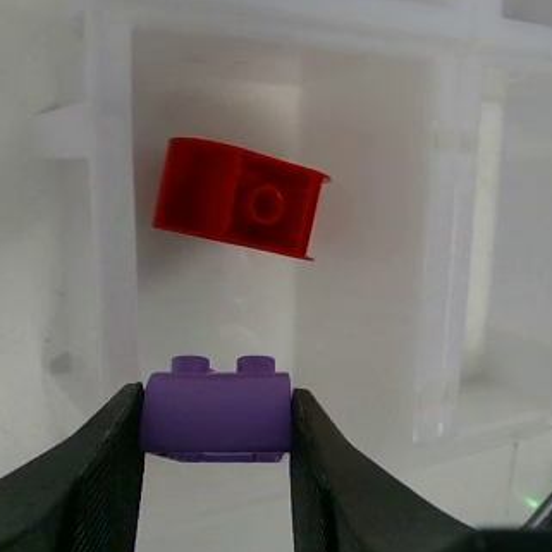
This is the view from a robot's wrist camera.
Query: Which is nearer to bumping into the top border of the picture: the purple brick at pixel (x=215, y=403) or the red brick at pixel (x=239, y=198)?
Result: the red brick
Query: If the tray at pixel (x=107, y=210) gets towed away from the middle of the image, which side goes last, right or left?
Result: right
